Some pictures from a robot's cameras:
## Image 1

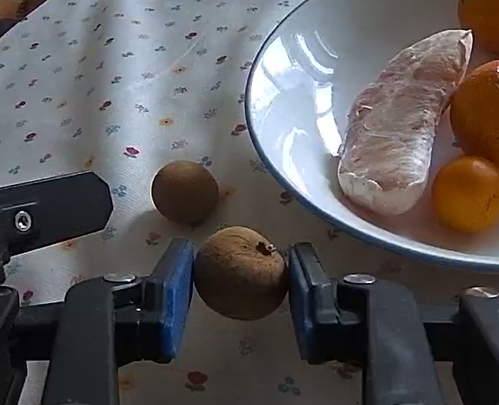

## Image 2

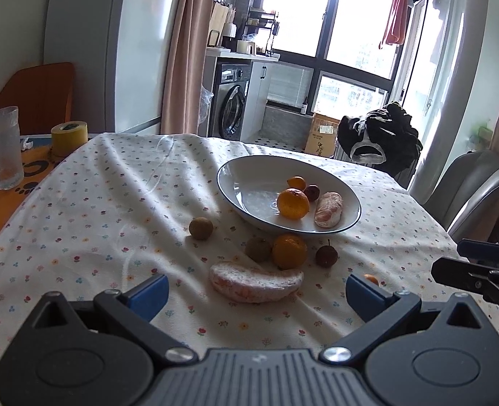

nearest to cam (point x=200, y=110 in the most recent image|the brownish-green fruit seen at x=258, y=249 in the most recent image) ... the brownish-green fruit seen at x=258, y=249 in the most recent image
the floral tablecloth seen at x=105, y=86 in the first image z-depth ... 31 centimetres
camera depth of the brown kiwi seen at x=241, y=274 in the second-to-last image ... 12 centimetres
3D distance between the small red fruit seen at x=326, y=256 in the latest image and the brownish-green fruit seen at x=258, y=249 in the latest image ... 8 centimetres
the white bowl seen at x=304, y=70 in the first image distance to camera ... 24 centimetres
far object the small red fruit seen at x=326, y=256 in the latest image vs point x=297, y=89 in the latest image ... point x=297, y=89 in the latest image
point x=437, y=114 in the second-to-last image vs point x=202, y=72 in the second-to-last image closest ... point x=437, y=114 in the second-to-last image
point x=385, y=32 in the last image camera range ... 170 centimetres
